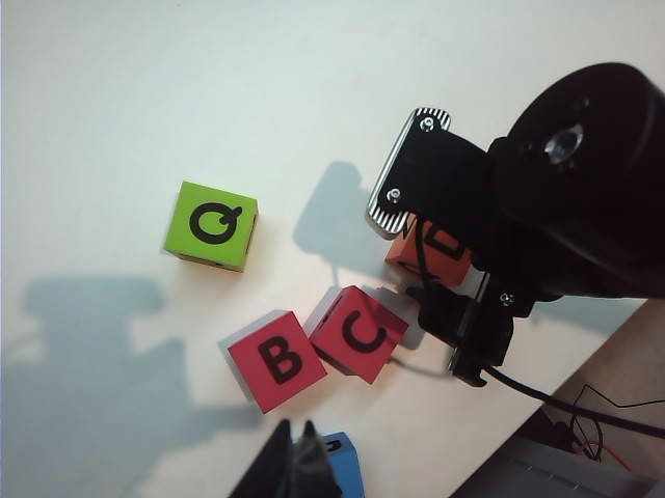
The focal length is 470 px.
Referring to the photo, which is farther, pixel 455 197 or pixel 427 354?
pixel 427 354

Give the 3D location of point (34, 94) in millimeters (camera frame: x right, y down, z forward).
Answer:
(-239, -121, 369)

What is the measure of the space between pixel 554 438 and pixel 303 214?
896 mm

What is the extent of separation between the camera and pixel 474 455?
38.3 cm

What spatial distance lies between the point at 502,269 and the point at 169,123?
0.922 ft

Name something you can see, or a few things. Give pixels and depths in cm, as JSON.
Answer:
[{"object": "orange block", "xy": [436, 253], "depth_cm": 33.2}]

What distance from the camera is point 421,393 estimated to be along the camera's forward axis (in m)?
0.383

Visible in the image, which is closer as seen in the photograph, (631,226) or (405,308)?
(631,226)

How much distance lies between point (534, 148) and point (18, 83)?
0.388 m

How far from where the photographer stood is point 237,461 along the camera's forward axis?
0.356m

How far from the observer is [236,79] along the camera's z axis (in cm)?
39.4

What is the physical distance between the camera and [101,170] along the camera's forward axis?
369 mm

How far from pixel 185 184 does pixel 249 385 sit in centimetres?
14.5

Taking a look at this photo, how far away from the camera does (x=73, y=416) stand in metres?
0.344

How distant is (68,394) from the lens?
0.346 m

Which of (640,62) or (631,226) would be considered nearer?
(631,226)

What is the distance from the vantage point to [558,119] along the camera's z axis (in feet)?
0.552

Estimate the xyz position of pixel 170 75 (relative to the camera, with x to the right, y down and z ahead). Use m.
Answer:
(-0.139, -0.143, 0.386)
